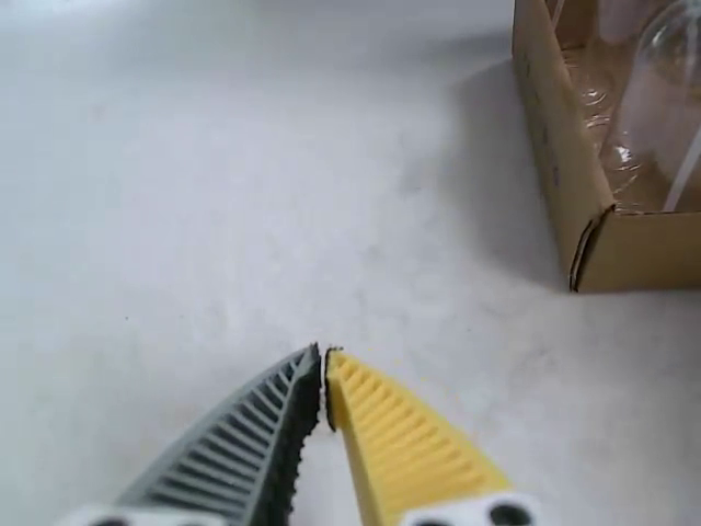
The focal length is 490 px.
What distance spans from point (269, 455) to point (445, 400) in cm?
11.1

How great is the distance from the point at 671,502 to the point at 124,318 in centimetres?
23.2

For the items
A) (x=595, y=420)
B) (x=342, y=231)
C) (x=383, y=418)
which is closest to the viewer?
(x=383, y=418)

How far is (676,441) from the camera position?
0.17m

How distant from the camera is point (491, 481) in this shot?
8.6 cm

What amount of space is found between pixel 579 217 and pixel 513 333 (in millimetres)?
51

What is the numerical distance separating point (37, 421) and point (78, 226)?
0.11 meters

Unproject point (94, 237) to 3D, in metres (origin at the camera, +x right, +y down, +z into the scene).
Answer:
(-0.141, -0.015, 0.272)

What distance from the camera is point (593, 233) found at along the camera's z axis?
0.577 feet

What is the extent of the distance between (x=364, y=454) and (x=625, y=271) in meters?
0.14

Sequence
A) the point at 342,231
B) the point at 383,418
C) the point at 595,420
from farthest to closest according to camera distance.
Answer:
the point at 342,231
the point at 595,420
the point at 383,418

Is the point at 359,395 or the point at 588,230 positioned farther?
the point at 588,230

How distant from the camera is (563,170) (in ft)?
0.67

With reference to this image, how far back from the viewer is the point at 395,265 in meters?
0.23

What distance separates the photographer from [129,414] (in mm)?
210

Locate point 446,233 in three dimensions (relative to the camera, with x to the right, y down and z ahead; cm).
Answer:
(4.4, -1.4, 23.0)

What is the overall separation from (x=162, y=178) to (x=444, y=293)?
180 millimetres

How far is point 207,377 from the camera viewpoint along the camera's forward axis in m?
0.21

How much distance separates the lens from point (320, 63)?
1.057 feet

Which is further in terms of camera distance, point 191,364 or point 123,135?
point 123,135

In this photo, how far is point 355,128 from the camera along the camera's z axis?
0.28 meters

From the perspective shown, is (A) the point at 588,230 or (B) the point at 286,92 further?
(B) the point at 286,92

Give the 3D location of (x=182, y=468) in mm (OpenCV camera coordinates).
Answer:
(-31, 37, 89)
